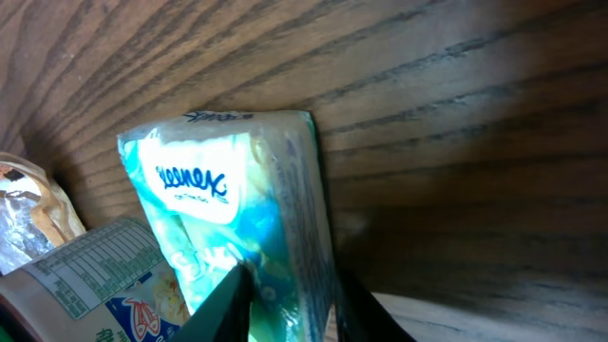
Looking through the camera, the point at (503, 104) is about 5.9 cm away.
Along the optical axis, the point at (57, 49) is offset behind the point at (291, 187) by 6.5 cm.
The point at (503, 104) and the point at (456, 90) sit about 0.9 cm from each other.
When the point at (393, 261) and the point at (456, 90) are compared by camera distance, the farther is the point at (393, 261).
The estimated depth of the point at (30, 169) from the camera is 16.7 cm.
Seen from the camera, the point at (85, 286) lies at a depth of 9.8 cm.
